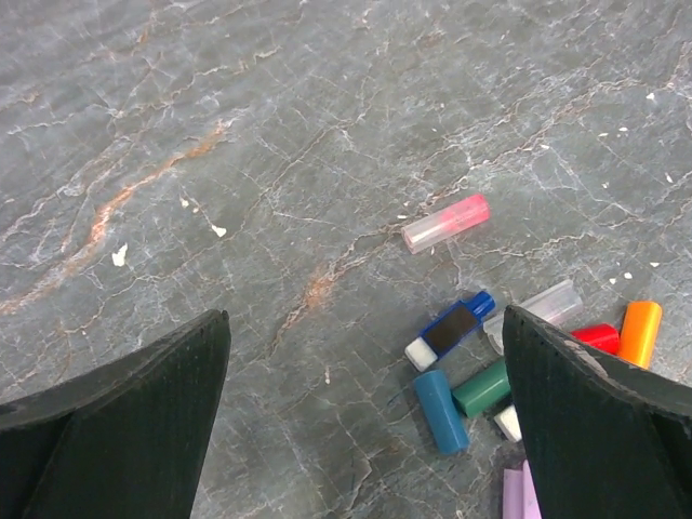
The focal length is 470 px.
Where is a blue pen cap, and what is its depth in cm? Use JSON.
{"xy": [433, 388], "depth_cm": 17.9}
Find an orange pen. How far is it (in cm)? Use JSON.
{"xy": [642, 313], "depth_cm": 18.7}
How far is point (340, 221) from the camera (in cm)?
21.7
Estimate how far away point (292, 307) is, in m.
0.20
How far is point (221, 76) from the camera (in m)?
0.25
